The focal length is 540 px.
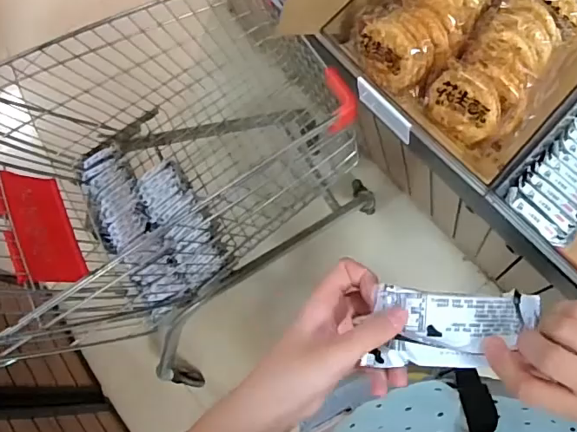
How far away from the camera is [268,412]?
0.953 ft

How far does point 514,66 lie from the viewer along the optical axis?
0.57 metres

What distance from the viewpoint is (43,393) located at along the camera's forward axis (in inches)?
45.41

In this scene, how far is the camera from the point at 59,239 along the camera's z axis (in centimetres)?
90.3

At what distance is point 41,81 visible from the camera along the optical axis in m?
0.88

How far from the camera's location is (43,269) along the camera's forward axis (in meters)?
0.83

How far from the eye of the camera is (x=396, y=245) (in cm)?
139.4

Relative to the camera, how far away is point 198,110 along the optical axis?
1.11 m

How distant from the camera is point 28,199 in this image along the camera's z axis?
34.96 inches
